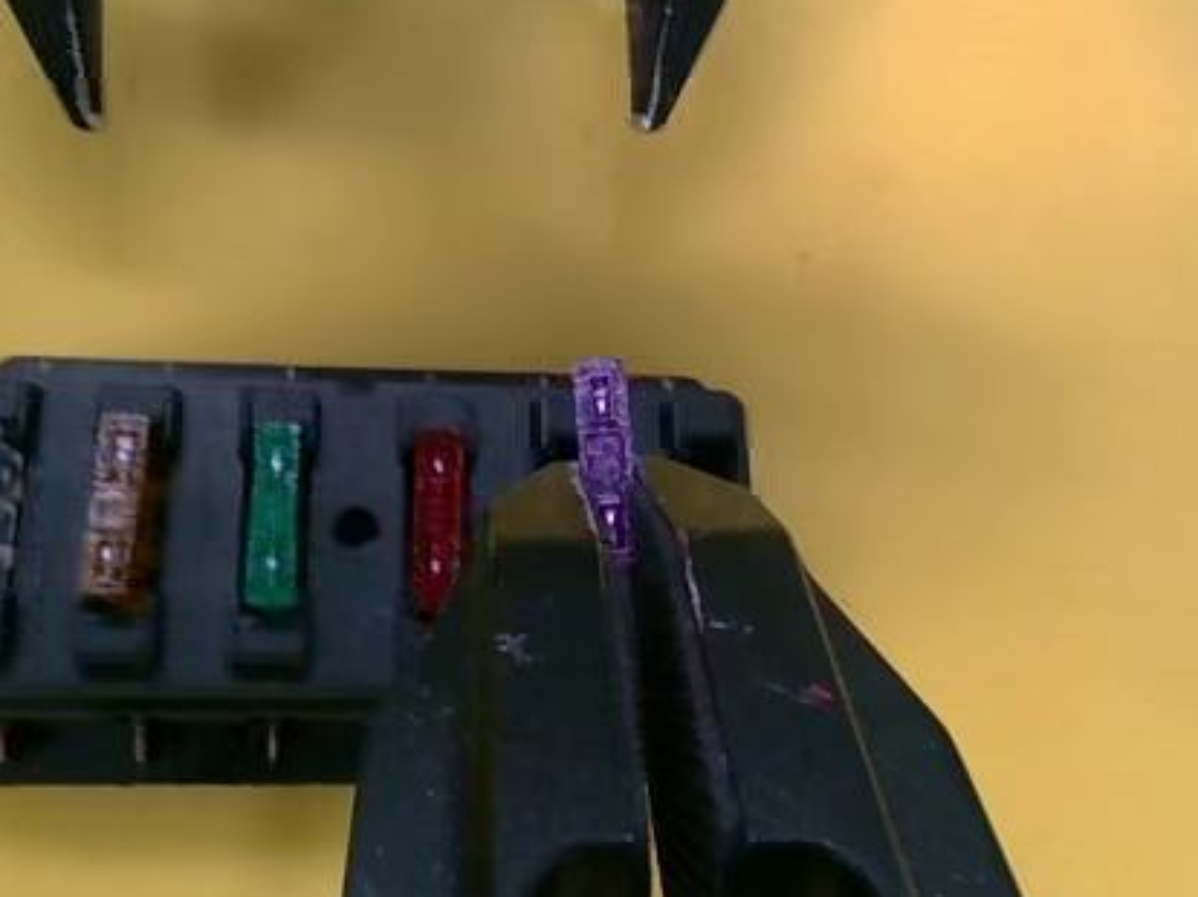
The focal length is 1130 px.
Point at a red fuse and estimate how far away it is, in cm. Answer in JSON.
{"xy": [438, 519], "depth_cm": 11.8}
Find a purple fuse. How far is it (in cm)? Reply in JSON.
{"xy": [603, 432], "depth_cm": 10.4}
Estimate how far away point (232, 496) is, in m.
0.12
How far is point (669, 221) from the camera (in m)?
0.17
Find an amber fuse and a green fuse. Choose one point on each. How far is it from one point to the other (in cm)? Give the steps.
Amber fuse: at (122, 502), depth ≈ 11.4 cm
Green fuse: at (267, 519), depth ≈ 11.5 cm
Difference in the image plane ≈ 1.5 cm
Depth difference = 11.5 - 11.4 = 0.1 cm
Distance = √(difference in the image plane² + depth difference²) = √(1.5² + 0.1²) = 1.5 cm
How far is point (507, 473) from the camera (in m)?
0.12
